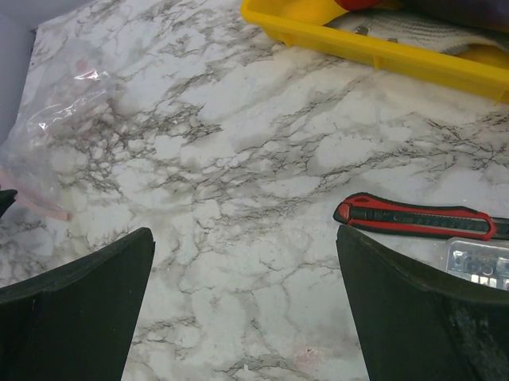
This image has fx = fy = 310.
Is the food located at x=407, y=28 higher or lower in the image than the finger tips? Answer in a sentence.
In the image, the food located at x=407, y=28 appears higher than the finger tips.
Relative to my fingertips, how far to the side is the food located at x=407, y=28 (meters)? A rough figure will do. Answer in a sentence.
To be in line with the food located at x=407, y=28, the fingertips should slide 0.17 metres right.
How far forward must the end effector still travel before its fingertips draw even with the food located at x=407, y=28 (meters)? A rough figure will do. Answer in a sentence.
Looking down the gripper's axis, the fingertips are behind the food located at x=407, y=28 by 0.26 metres.
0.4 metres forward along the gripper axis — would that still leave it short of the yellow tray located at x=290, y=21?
No
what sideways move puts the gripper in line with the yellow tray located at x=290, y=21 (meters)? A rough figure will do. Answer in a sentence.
Seen from the wrist camera, the yellow tray located at x=290, y=21 is offset from the fingertips by 0.05 metres right.
